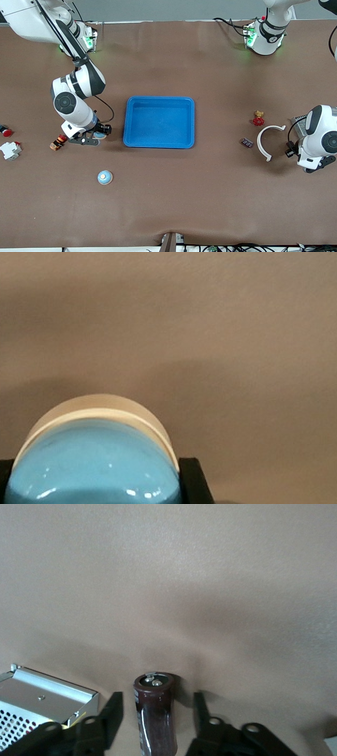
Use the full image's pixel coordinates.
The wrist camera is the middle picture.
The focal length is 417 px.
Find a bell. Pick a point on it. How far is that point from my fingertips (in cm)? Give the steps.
Where the fingertips would meet: at (96, 476), depth ≈ 16.4 cm
Bell: at (92, 501), depth ≈ 11.8 cm
Ahead = object depth − fingertip depth = 11.8 − 16.4 = -4.6 cm
Right of the fingertips ≈ 0.2 cm
Down from the fingertips ≈ -1.0 cm
Total distance = √(ahead² + right² + down²) = √((-4.6)² + 0.2² + (-1.0)²) = 4.7 cm
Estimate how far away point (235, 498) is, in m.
0.218
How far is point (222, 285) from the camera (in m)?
0.200
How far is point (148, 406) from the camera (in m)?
0.210
